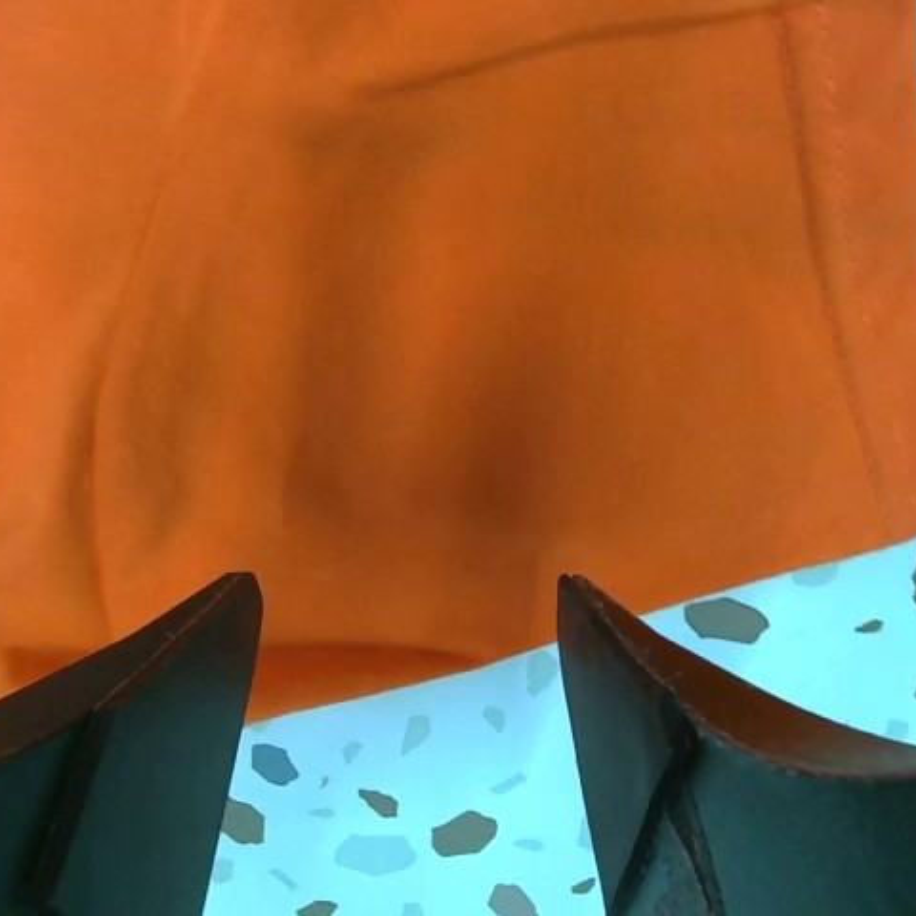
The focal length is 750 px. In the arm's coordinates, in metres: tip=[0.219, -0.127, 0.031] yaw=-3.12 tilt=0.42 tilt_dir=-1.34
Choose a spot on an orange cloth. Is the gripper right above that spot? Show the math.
Orange cloth: pixel (407, 310)
Spot straight below the gripper: (419, 527)
Error right in the image ≈ -0.002 m
Error up in the image ≈ 0.049 m
Image right, in the arm's axes = (cos(yaw), sin(yaw)) = (cos(-3.12), sin(-3.12)) = (-1.000, -0.022)
Image up, in the arm's axes = (-sin(yaw), cos(yaw)) = (0.022, -1.000)
Move = error right × image right + error up × image up = -0.002 × (-1.000, -0.022) + 0.049 × (0.022, -1.000) = (0.003, -0.049) m
Target = tip + move = (0.219, -0.127) + (0.003, -0.049) = (0.222, -0.176) m
Distance to move = √(0.003² + (-0.049)²) = 0.049 m
Lined up (within 0.02 m)? 0.049 ≥ 0.02, so no
